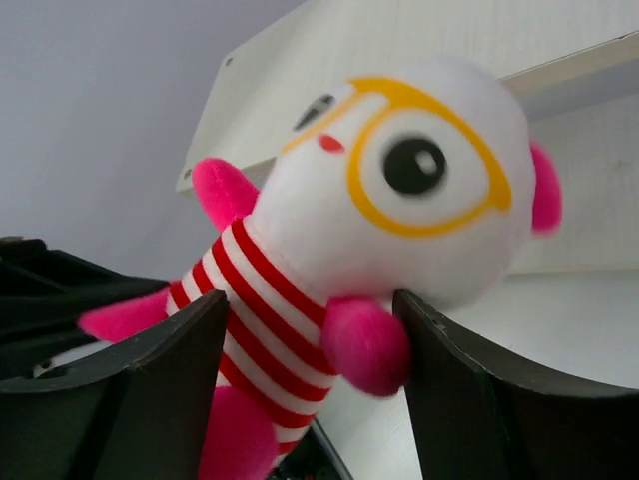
Seen from the wrist camera, the toy is offset from the fingertips by 36 millimetres to the right.
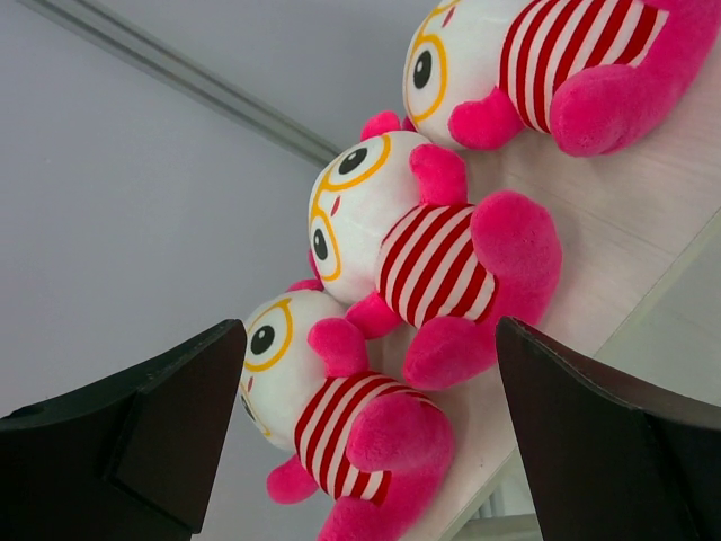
Seen from the wrist camera, the toy seen at (372, 442) is offset from the fingertips by 2 millimetres to the right.
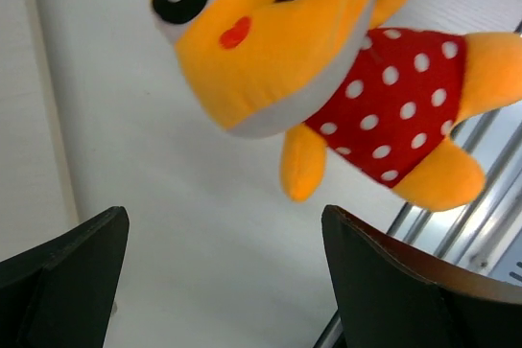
Seen from the wrist camera, the toy is offset from the fingertips by 33 millimetres to the right.
